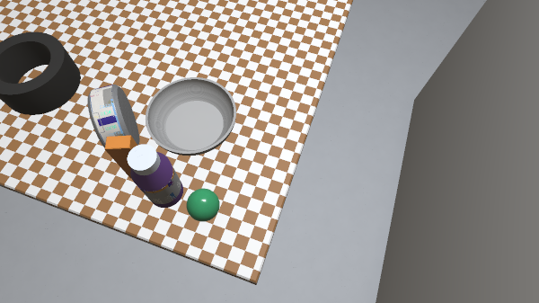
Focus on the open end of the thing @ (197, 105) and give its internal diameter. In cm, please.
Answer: 11 cm.
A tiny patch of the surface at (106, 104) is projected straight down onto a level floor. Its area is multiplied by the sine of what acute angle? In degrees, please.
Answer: 80 deg.
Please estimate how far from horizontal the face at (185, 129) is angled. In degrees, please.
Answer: 0 deg.
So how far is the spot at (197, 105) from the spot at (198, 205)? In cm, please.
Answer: 16 cm.
